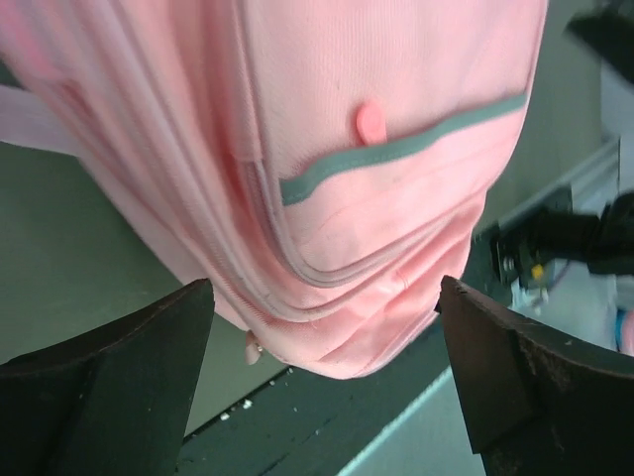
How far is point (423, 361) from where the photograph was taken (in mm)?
381

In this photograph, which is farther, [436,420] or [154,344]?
[436,420]

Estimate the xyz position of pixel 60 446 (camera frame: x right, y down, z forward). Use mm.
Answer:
(-46, 36, 67)

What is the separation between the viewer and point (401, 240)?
21.6 centimetres

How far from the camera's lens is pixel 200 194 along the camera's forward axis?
0.148m

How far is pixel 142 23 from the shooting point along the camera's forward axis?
12.2 centimetres

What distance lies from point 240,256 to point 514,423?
0.116 metres

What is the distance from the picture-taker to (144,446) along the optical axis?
93 mm

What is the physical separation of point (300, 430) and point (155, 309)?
23.2 centimetres

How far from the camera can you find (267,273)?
17.6cm

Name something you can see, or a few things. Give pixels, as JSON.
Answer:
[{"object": "bag", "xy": [376, 187]}]

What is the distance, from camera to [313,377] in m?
0.301

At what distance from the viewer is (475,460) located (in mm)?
479

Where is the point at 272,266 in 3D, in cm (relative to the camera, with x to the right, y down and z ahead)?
(-2.2, 1.3, 17.6)

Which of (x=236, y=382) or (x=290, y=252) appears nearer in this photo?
(x=290, y=252)

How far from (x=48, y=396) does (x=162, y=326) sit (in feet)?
0.138

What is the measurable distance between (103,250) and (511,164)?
420 millimetres

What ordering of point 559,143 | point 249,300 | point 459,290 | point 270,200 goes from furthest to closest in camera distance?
point 559,143 > point 249,300 > point 270,200 > point 459,290
